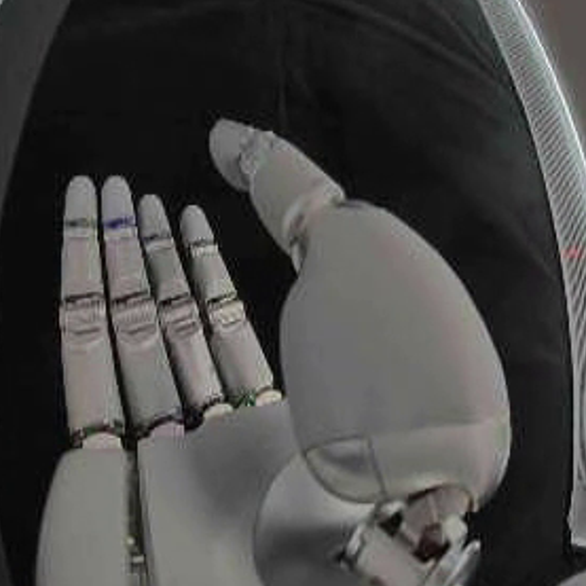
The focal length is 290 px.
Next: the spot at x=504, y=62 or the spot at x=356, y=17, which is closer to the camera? The spot at x=356, y=17
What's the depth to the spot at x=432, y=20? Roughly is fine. 0.91 meters
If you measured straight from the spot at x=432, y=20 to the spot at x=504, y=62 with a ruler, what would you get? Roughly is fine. 0.61 meters
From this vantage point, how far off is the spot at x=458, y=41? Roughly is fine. 0.96 meters
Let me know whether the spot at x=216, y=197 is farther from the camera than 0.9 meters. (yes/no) No
